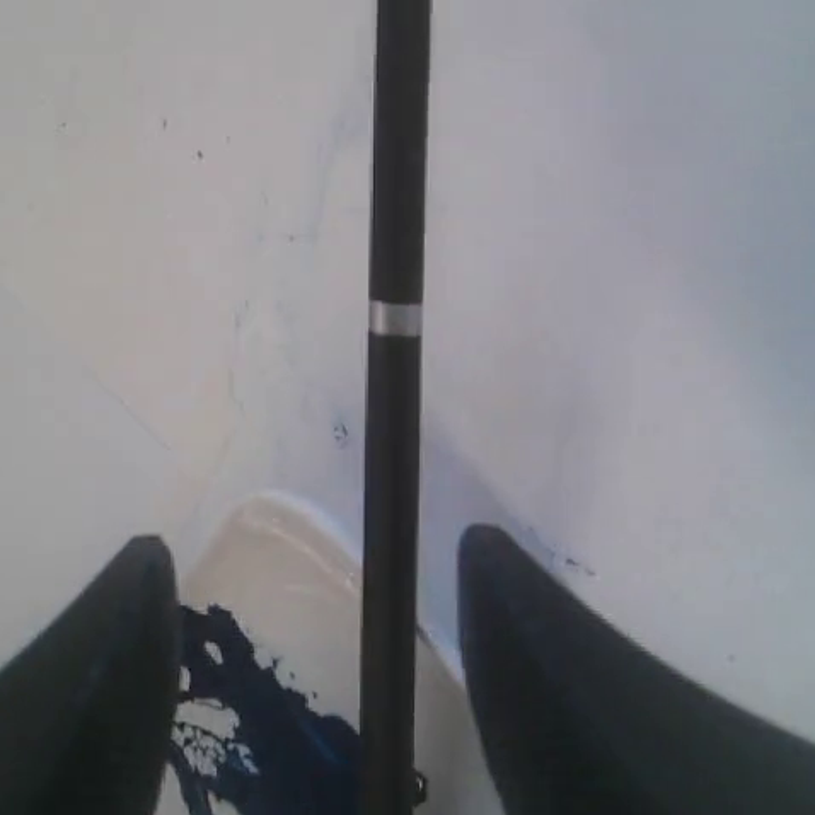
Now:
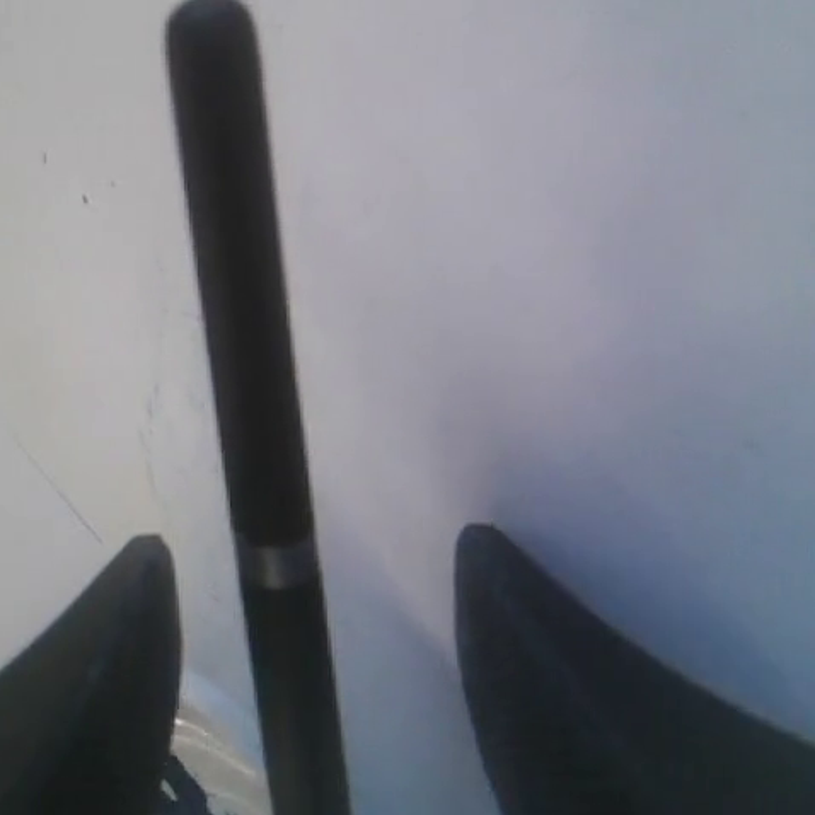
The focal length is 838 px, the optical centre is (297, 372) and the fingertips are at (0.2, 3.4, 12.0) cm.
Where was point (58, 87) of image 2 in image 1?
[185, 64]
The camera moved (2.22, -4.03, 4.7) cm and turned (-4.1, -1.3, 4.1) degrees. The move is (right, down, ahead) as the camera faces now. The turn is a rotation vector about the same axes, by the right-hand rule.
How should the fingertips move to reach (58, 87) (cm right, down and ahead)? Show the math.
In image 1: (185, 64)
Lens distortion: small
With the camera's turn undone = (185, 64) rotated by (4.1, 1.3, -4.1) degrees = (177, 4)
Shift in x = 177 − 58 = 119 px
Pixels from centre = 177 − 297 = -120 px
Depth = (focal length × move right − pixels from centre × move ahead) ÷ shift = (838 × 2.22 − (-120) × 4.7) ÷ 119 = (1860.36 − (-564)) ÷ 119 = 2424.36 ÷ 119 = 20.4 cm
Right of the camera = (x − centre x) × depth ÷ focal length = (58 − 297) × 20.4 ÷ 838 = -5.8 cm
Down from the camera = (y − centre y) × depth ÷ focal length = (87 − 372) × 20.4 ÷ 838 = -6.9 cm
Offset = (right, down, depth) − fingertips = (-5.8, -6.9, 20.4) − (0.2, 3.4, 12.0) = (-6.0, -10.3, 8.4) cm
Between the fingers? no
